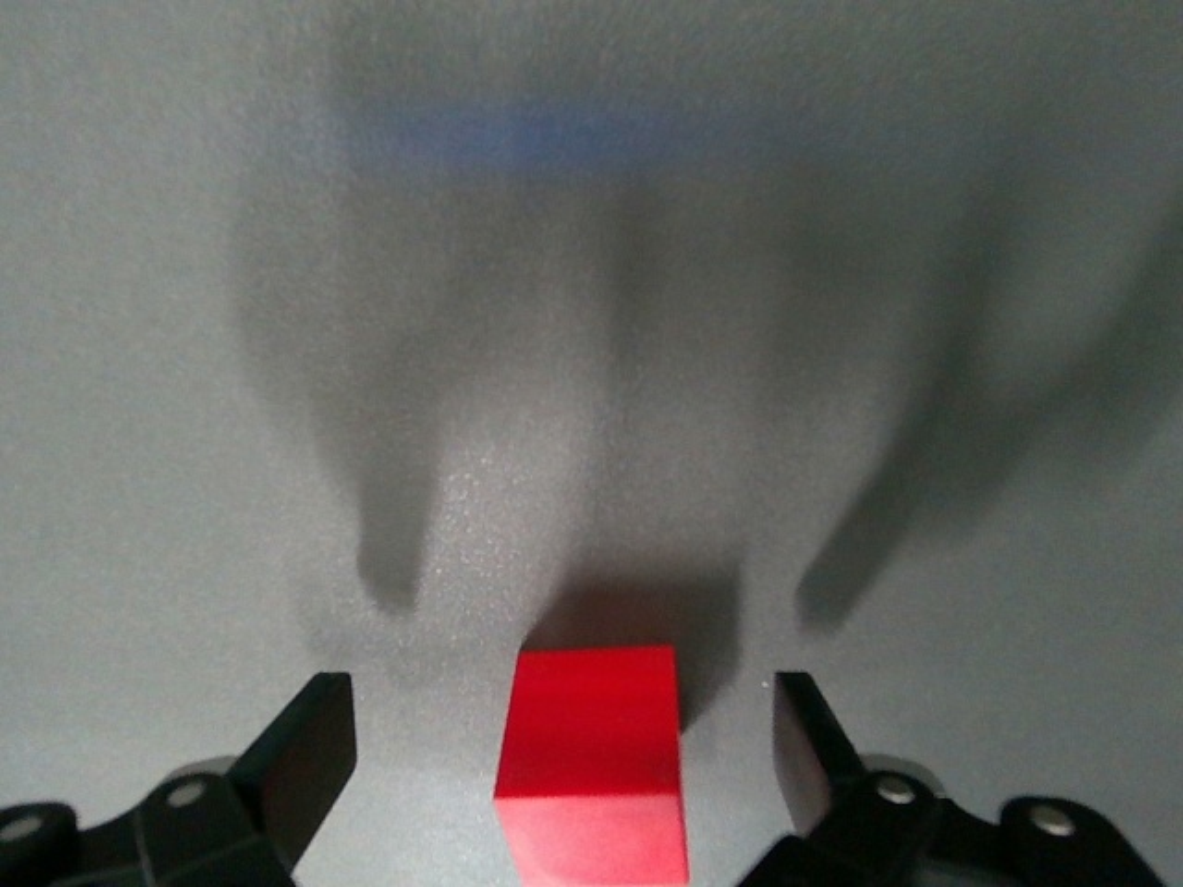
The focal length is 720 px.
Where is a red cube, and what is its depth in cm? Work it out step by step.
Location: (596, 758)
Opposite edges: (498, 774), (679, 765)
Size in pixels = √((679 − 498)² + (774 − 765)²) = 181 px
Physical size ≈ 3.4 cm
Distance = focal length × physical size / size in pixels = 720 × 3.4 / 181 = 13.5 cm
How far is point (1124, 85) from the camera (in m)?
0.10
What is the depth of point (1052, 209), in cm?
10.4
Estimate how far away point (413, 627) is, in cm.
16.0
